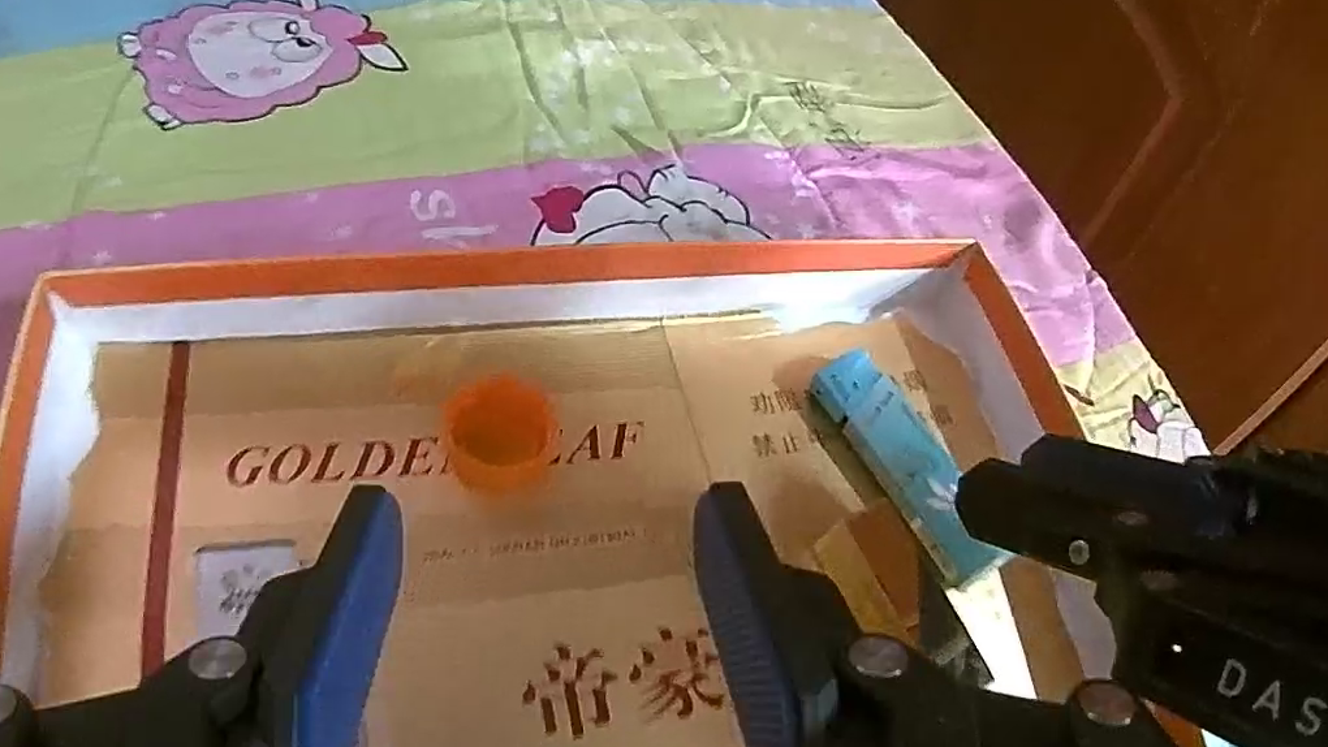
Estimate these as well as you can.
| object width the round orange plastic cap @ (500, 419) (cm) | 2.8 |
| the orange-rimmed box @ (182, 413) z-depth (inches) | 8.1 |
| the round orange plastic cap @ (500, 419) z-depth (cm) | 20.9 |
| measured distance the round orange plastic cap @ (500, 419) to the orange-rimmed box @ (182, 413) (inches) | 3.5 |
